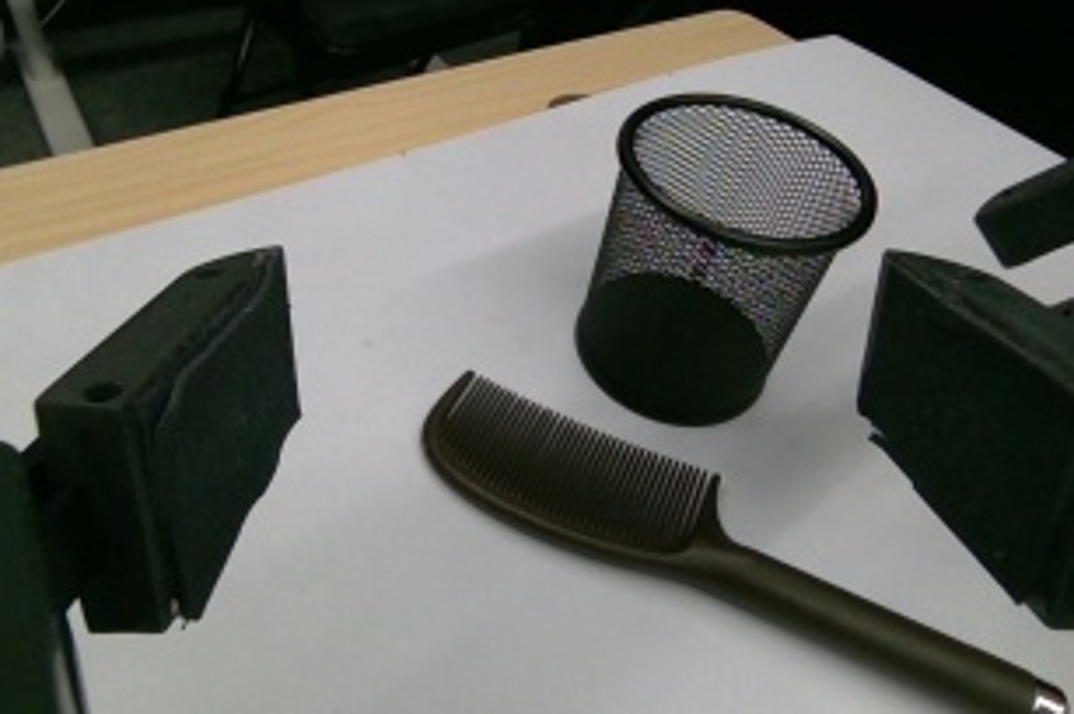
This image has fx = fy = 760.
Question: Would a gripper entering from the left border of the photo reach the cup sooner than one entering from the right border? Answer in JSON.
Answer: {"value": "no"}

Question: Which side, left or right, should the arm veer to deliberately nudge the cup? Answer in JSON.
Answer: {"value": "right"}

